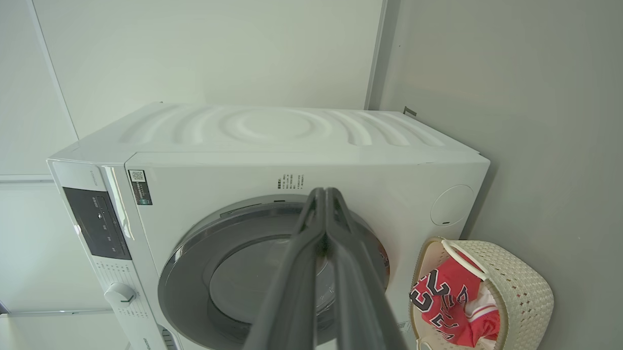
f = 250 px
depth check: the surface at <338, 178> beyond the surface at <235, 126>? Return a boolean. False
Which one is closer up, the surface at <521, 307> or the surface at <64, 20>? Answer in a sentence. The surface at <521, 307> is in front.
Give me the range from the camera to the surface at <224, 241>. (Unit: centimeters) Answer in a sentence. I'd estimate 31.4 cm.
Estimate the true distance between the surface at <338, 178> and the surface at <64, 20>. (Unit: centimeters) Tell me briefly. 80.8 cm or so.
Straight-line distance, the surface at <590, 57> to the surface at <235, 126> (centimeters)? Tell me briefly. Straight line: 47.2 cm.
